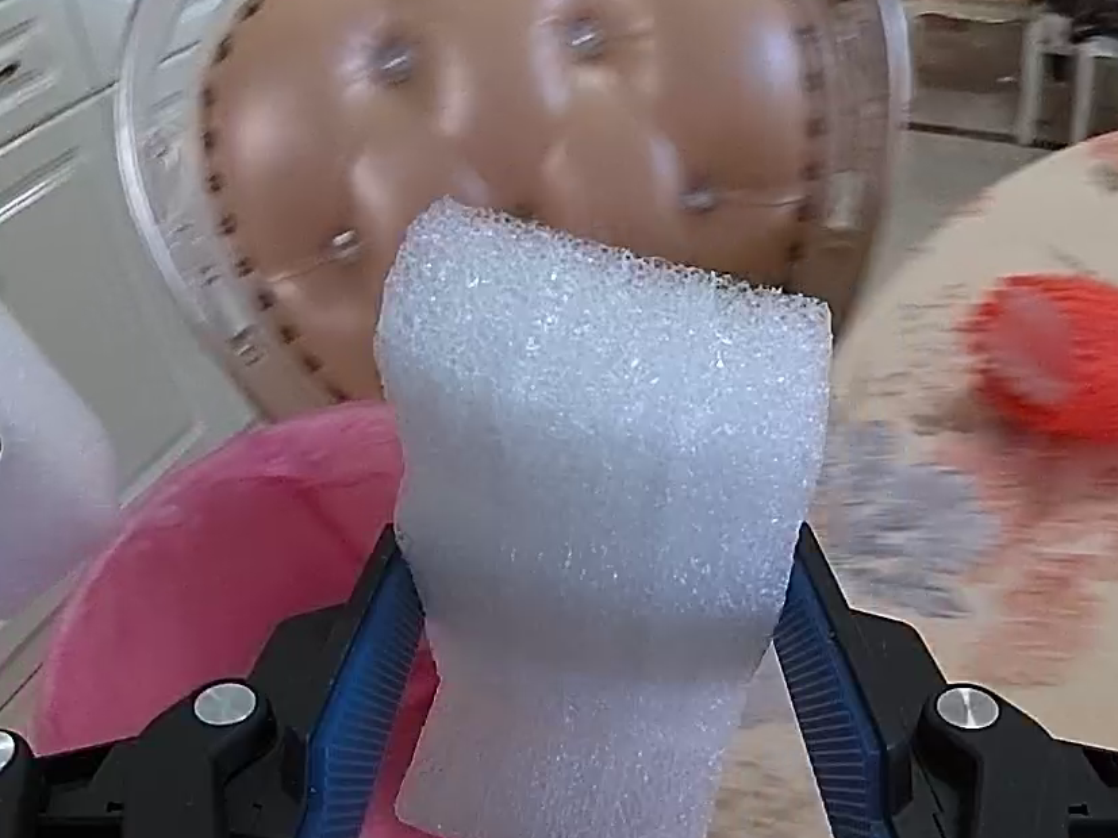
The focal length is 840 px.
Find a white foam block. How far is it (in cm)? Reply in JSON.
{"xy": [607, 422], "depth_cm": 8.6}
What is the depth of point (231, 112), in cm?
50.7
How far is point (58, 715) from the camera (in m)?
0.238
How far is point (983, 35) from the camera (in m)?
2.577
